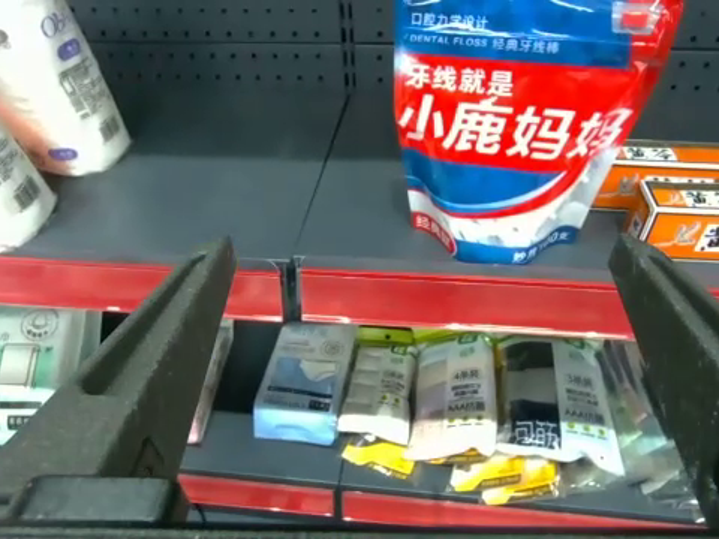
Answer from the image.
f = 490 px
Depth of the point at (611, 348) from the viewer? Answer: 26.7 inches
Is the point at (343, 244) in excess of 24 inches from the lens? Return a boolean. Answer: false
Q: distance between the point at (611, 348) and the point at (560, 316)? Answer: 16.5 inches
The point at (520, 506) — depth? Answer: 23.2 inches
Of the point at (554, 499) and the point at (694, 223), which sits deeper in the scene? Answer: the point at (554, 499)
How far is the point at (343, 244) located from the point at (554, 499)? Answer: 17.5 inches
